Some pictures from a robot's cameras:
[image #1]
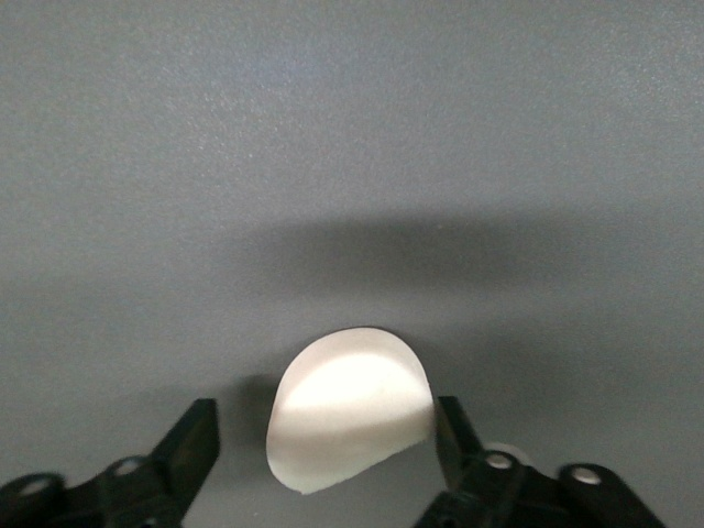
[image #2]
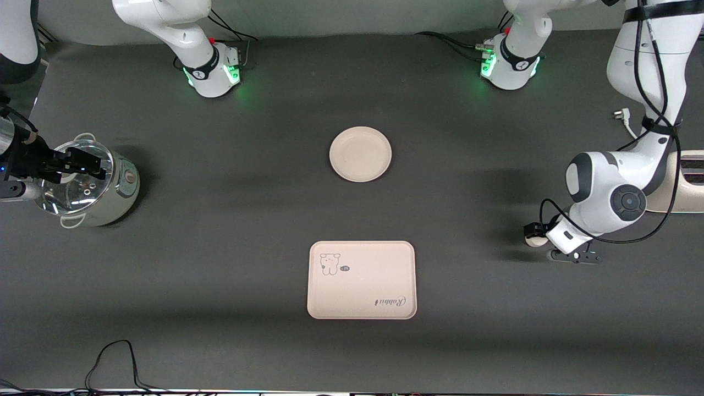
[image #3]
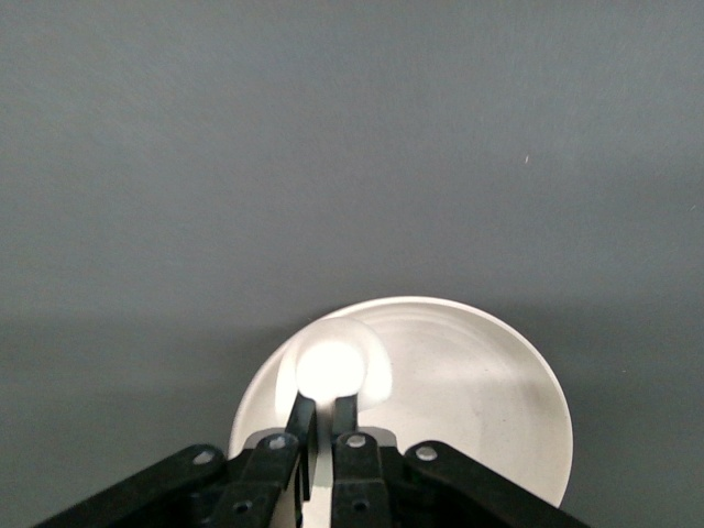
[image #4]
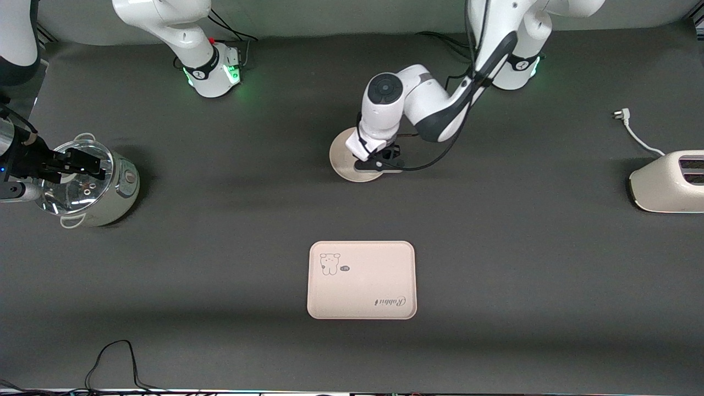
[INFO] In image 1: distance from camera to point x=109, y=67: 5.6 inches
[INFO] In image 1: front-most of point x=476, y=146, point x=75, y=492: point x=75, y=492
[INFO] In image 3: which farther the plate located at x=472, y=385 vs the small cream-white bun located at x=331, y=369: the plate
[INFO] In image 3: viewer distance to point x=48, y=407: 9.9 inches
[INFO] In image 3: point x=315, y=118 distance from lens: 9.1 inches
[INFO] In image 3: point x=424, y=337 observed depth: 9.9 inches
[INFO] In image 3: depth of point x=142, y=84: 8.8 inches
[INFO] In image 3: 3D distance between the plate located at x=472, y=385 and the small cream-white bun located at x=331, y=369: 5.5 inches
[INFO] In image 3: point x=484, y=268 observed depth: 9.9 inches
